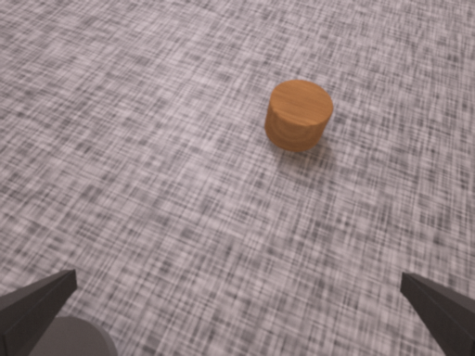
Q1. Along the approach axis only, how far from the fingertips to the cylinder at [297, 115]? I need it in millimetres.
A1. The cylinder at [297, 115] is 131 mm ahead.

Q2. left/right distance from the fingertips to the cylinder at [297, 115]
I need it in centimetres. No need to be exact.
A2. Approximately 4 cm right.

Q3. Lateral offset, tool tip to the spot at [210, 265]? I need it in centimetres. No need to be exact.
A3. That's 2 cm left.

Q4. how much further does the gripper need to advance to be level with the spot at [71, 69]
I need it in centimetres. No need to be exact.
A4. The spot at [71, 69] is 19 cm ahead.

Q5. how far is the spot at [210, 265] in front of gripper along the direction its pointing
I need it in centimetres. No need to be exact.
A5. About 9 cm, forward only.

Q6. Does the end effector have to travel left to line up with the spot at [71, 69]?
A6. Yes

